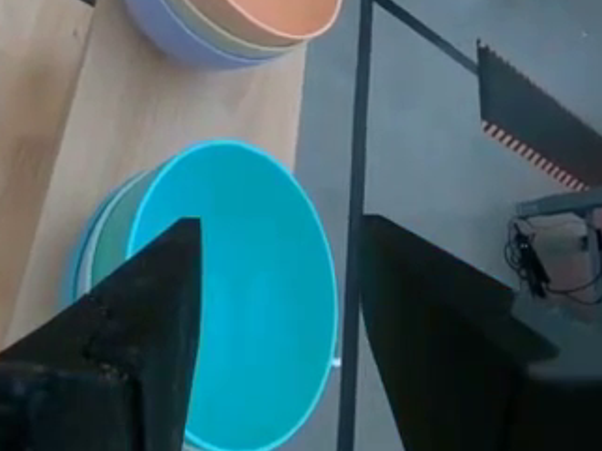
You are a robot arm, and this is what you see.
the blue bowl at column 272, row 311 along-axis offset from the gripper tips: 221 mm.
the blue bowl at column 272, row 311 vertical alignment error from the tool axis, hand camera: 179 mm down.
